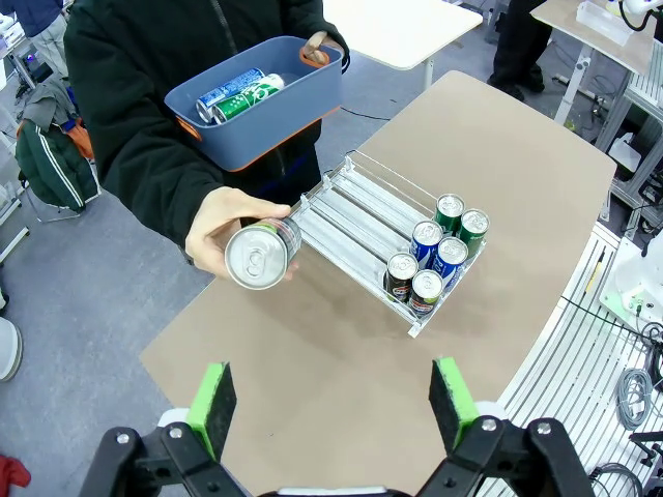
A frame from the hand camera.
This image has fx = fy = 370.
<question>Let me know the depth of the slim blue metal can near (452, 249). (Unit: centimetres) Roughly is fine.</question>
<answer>60</answer>
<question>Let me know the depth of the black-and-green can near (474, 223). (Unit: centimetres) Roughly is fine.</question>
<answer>62</answer>
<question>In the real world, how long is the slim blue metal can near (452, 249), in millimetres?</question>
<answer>70</answer>
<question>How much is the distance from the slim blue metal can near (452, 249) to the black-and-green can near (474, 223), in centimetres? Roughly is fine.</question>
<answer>7</answer>
